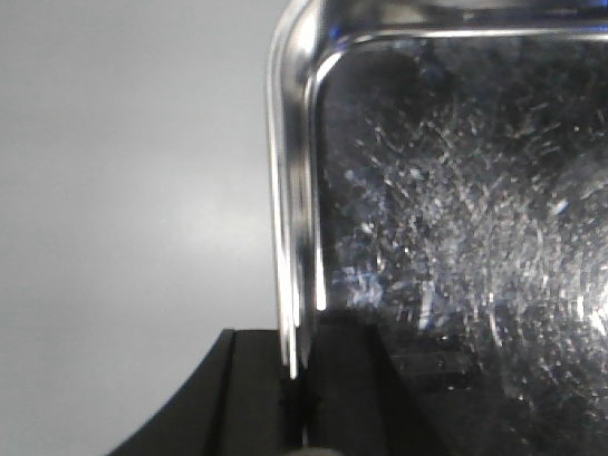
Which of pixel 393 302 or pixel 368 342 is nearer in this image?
pixel 368 342

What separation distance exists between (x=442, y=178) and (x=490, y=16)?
1.74 inches

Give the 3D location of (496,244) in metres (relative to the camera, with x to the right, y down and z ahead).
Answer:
(0.050, 0.004, 0.145)

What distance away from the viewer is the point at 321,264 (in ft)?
0.464

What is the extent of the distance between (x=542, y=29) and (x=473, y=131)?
3.2cm

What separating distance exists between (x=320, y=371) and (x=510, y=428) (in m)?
0.074

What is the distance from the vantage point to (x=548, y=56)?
0.147m

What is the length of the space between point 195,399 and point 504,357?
90 millimetres

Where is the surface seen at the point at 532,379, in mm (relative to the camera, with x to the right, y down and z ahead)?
(57, 38, 144)

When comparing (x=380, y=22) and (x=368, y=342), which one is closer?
(x=368, y=342)

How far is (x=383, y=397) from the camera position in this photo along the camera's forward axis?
0.284 feet

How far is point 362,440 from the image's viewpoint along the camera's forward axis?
0.251ft

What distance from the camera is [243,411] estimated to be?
8.4 cm

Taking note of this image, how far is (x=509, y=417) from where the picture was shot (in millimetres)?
143

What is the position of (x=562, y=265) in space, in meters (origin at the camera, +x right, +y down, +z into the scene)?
(0.066, 0.010, 0.146)

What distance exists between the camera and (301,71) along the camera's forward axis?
143mm

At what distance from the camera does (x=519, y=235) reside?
146mm

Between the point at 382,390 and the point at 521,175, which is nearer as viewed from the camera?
the point at 382,390

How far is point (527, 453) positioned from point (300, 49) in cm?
11.6

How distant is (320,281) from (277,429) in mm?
62

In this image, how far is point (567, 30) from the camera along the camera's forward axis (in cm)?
14.7
